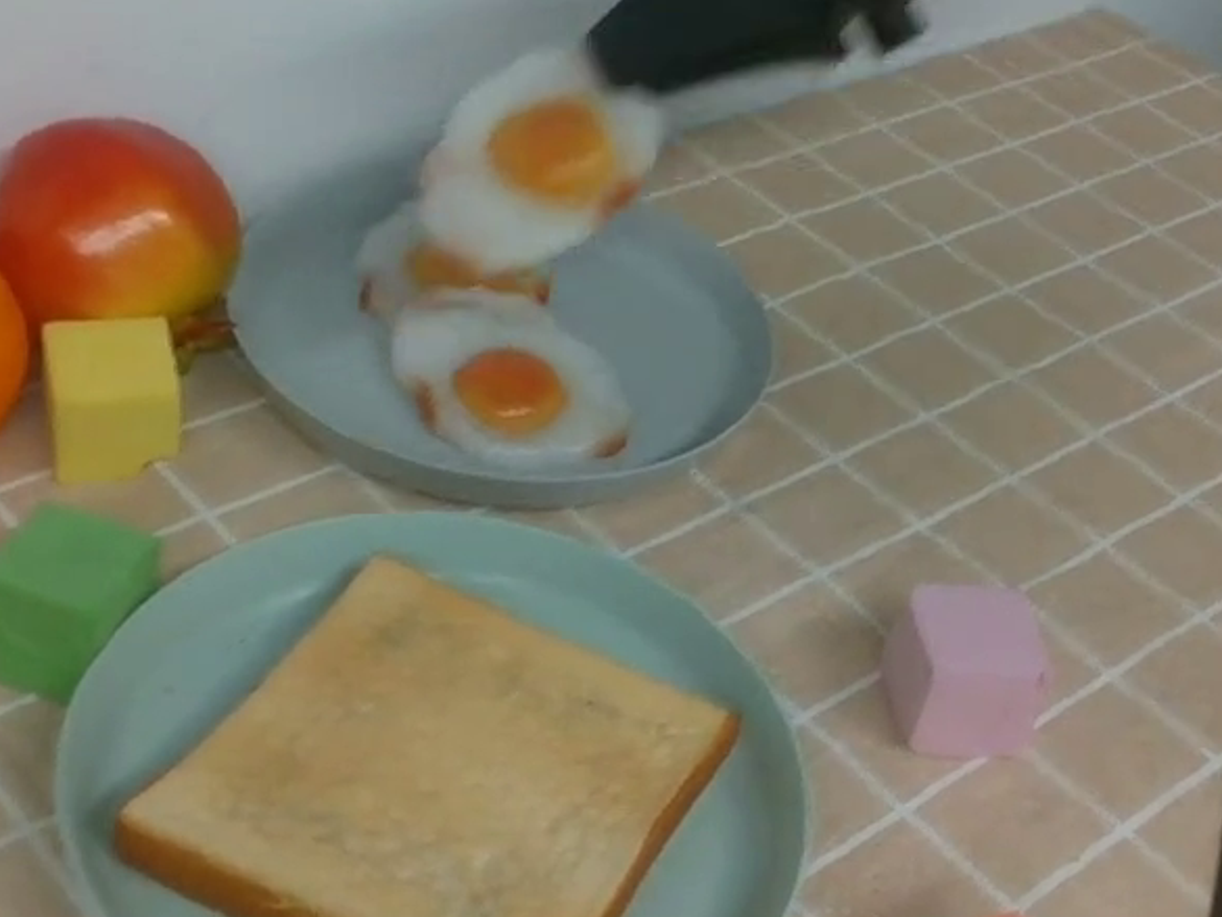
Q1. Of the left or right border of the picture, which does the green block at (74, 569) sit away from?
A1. Right.

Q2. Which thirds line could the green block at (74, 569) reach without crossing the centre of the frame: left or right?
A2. Left.

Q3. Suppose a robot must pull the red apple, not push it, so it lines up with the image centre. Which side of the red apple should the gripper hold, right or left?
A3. Right.

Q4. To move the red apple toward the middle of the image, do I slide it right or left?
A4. Right.

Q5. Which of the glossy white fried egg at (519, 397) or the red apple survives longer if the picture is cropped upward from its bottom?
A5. The red apple.

